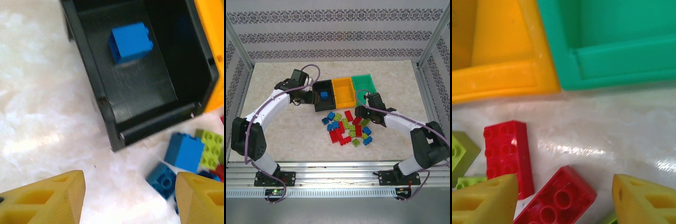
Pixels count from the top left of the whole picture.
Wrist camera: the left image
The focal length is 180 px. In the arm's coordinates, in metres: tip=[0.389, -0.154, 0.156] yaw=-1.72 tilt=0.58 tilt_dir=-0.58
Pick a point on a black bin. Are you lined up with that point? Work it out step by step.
Black bin: at (104, 107)
Where the gripper would land: (100, 148)
Offset right in the picture: about -0.007 m (measured parallel to the ground, though from here the point appears right of the landing spot)
Offset up in the picture: about 0.044 m
Picture right, in the arm's axes = (cos(yaw), sin(yaw)) = (cos(-1.72), sin(-1.72)) = (-0.149, -0.989)
Picture up, in the arm's axes = (-sin(yaw), cos(yaw)) = (0.989, -0.149)
Move = offset right * picture right + offset up * picture up = -0.007 * (-0.149, -0.989) + 0.044 * (0.989, -0.149) = (0.045, 0.000) m
Goal = tip + move = (0.389, -0.154) + (0.045, 0.000) = (0.434, -0.154) m
Length of the move = sqrt(0.045^2 + 0.000^2) = 0.045 m
Lined up (within 0.02 m)? 0.045 >= 0.02, so no
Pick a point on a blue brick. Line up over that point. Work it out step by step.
Blue brick: at (162, 179)
Where the gripper would land: (100, 148)
Offset right in the picture: about 0.074 m
Offset up in the picture: about -0.038 m
Picture right, in the arm's axes = (cos(yaw), sin(yaw)) = (cos(-1.72), sin(-1.72)) = (-0.149, -0.989)
Picture up, in the arm's axes = (-sin(yaw), cos(yaw)) = (0.989, -0.149)
Move = offset right * picture right + offset up * picture up = 0.074 * (-0.149, -0.989) + (-0.038) * (0.989, -0.149) = (-0.049, -0.068) m
Goal = tip + move = (0.389, -0.154) + (-0.049, -0.068) = (0.340, -0.222) m
Length of the move = sqrt((-0.049)^2 + (-0.068)^2) = 0.084 m
Lined up to begin with (within 0.02 m)? 0.084 >= 0.02, so no
